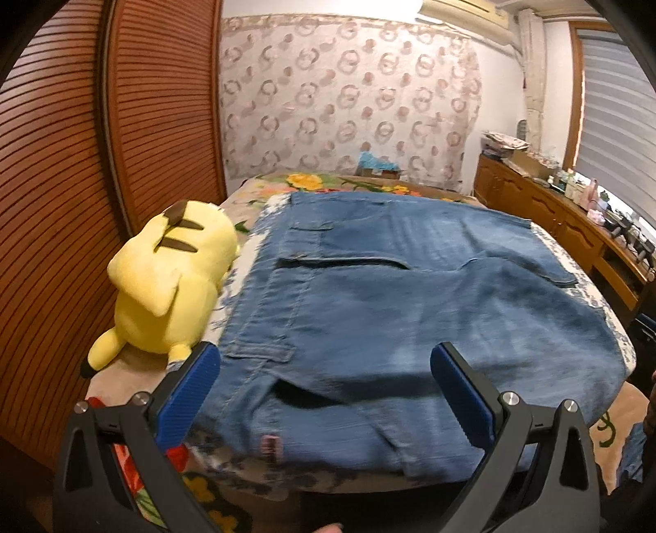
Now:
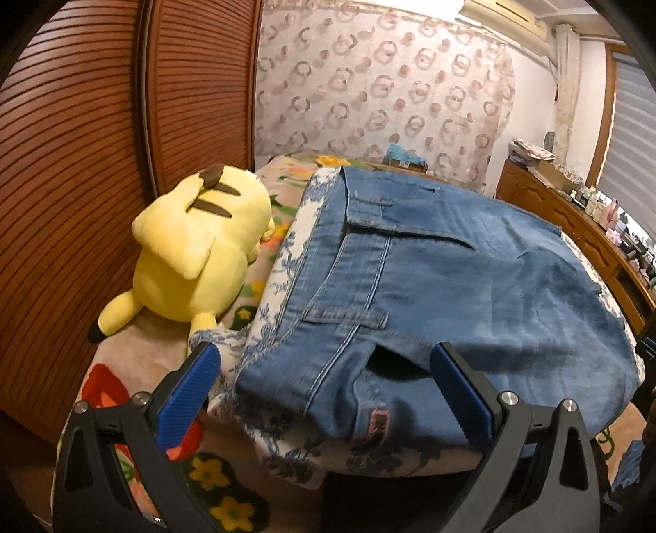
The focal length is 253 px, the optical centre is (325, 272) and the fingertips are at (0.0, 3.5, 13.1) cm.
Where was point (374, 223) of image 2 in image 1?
[302, 254]
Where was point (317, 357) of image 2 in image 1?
[228, 388]
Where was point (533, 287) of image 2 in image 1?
[472, 300]
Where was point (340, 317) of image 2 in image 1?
[253, 352]
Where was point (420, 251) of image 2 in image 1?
[341, 279]
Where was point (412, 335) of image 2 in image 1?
[313, 367]
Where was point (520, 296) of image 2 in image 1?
[454, 312]
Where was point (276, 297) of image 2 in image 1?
[214, 333]
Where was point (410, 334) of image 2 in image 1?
[311, 366]
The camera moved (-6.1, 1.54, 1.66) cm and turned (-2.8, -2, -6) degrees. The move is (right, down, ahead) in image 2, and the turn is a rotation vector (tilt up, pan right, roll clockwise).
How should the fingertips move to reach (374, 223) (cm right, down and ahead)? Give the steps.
Same point in image 1: (302, 254)
Lens distortion: small
Without the rotation = (302, 254) rotated by (2.8, 2, 6) degrees = (313, 240)
Parallax in x = 313 − 374 = -61 px
Pixels from centre = 313 − 325 = -12 px
Depth = (focal length × move right − pixels from centre × move ahead) / parallax = (253 × (-6.1) − (-12) × 1.66) / (-61) = (-1543.3 − (-19.92)) / (-61) = -1523.38 / (-61) = 25.0 cm
Right of the camera ≈ 4.9 cm
Down from the camera ≈ -5.0 cm
From the fingertips = (right, down, depth) − fingertips = (4.9, -5.0, 25.0) − (0.0, 3.5, 13.1) = (4.9, -8.5, 11.9) cm
Would closing now pinch that exact spot? no
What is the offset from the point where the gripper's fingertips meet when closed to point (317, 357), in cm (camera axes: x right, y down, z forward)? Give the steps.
Same point in image 1: (228, 388)
Lens distortion: too large to triangulate
Depth ≈ 13.2 cm
Right of the camera ≈ -0.4 cm
Down from the camera ≈ 4.6 cm
From the fingertips = (right, down, depth) − fingertips = (-0.4, 4.6, 13.2) − (0.0, 3.5, 13.1) = (-0.4, 1.1, 0.1) cm
Would closing now pinch that exact spot? maybe
